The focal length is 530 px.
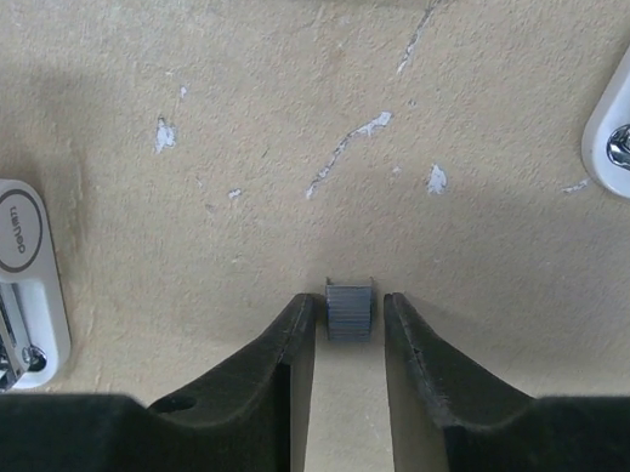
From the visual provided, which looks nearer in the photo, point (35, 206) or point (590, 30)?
point (590, 30)

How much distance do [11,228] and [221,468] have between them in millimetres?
107

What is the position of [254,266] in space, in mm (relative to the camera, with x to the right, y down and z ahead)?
(-17, 9, 150)

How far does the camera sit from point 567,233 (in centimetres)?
13.8

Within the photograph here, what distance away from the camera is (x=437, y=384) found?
0.08 m

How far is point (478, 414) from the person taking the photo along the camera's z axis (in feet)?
0.22

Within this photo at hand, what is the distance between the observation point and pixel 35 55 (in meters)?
0.14

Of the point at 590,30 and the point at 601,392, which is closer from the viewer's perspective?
the point at 590,30

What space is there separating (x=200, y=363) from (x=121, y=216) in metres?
0.05

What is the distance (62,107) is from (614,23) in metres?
0.14

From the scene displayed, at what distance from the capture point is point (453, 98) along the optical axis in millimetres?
129

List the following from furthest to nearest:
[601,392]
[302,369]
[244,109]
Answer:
[601,392]
[244,109]
[302,369]

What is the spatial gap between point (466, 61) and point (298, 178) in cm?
5.1

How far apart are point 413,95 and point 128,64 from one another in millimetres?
70

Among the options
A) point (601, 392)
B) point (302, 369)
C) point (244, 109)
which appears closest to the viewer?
point (302, 369)

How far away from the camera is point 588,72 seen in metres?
0.12

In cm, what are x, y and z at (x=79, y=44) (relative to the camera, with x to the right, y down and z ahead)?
(-5.7, -4.7, 13.3)

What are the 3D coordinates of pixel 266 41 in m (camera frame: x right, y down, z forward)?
(-0.011, -0.046, 0.129)

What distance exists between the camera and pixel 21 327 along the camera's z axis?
151 mm

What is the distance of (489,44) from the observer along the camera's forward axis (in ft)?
0.41

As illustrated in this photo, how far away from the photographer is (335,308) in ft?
0.49

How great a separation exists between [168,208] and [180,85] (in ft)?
0.11
